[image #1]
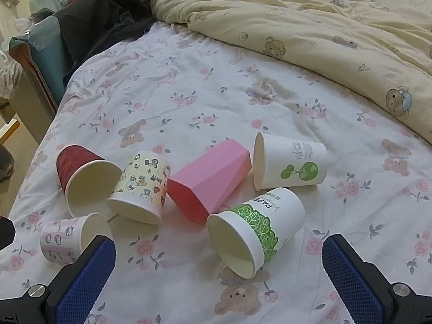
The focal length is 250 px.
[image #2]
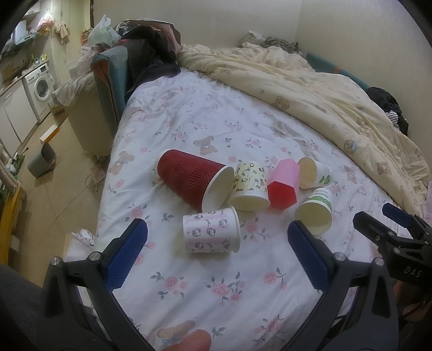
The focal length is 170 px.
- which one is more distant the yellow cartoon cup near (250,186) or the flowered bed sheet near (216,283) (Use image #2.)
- When the yellow cartoon cup near (250,186) and the flowered bed sheet near (216,283) are compared by camera distance, the farther is the yellow cartoon cup.
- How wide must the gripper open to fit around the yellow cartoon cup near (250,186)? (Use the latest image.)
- The estimated width of the yellow cartoon cup near (250,186) is 5.7 cm.
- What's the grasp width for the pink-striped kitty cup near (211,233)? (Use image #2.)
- The pink-striped kitty cup near (211,233) is approximately 7.2 cm in width.
